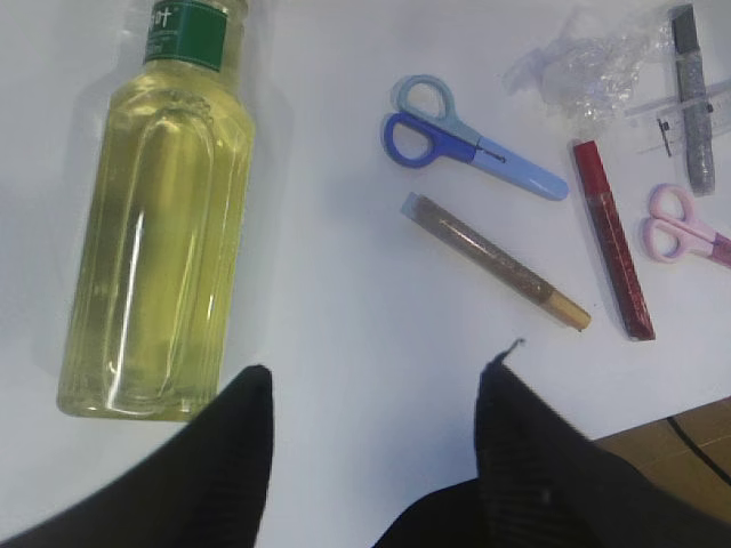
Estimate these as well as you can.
[request] Compute the depth difference, the point at <258, 78> minus the point at <89, 268>. Roughly is fine.
[reply] About 3 in.
[request] Guess how far the point at <263, 69> is from the lens. Roughly is fine.
[reply] 12 in.
[request] i need the depth for the point at <286, 315>
Roughly is fine.
[reply] 12 in.
